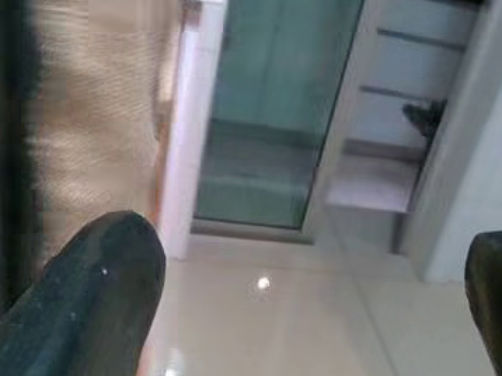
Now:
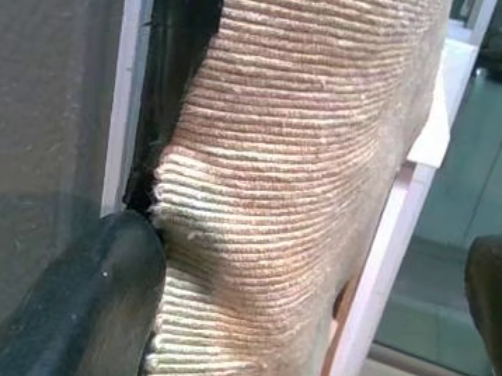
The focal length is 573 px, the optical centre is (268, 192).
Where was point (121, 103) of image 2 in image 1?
out of view
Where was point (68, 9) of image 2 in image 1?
out of view
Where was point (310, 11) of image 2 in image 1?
out of view
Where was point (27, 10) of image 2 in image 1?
out of view
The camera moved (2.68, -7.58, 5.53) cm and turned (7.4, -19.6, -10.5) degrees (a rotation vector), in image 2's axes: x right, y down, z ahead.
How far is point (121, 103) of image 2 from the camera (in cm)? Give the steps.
In image 1: out of view, so can't triangulate
Depth by eye ≈ 9.6 cm
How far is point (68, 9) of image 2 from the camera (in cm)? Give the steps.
In image 1: out of view, so can't triangulate
Depth by eye ≈ 9.0 cm
